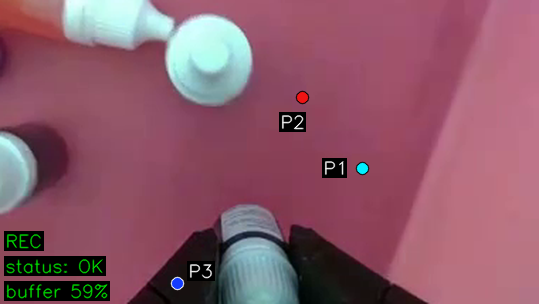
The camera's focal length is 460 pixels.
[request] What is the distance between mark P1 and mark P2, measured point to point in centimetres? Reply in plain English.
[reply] The segment joining mark P1 and mark P2 has a length of 2.7 centimeters.
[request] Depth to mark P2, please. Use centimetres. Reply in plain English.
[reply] Relative to the camera, mark P2 sits at a depth of 13.1 centimeters.
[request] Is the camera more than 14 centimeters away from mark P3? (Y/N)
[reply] N.
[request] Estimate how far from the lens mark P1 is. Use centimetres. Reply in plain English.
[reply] Mark P1 has a depth from the camera of 13.7 centimeters.
